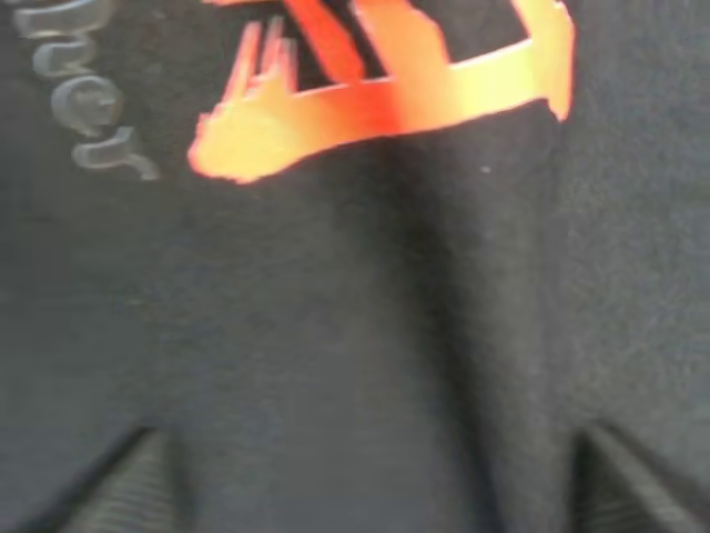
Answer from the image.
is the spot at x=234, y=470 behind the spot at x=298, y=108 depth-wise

yes

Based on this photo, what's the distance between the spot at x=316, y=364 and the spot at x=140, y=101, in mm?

50 mm

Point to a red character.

x=378, y=89

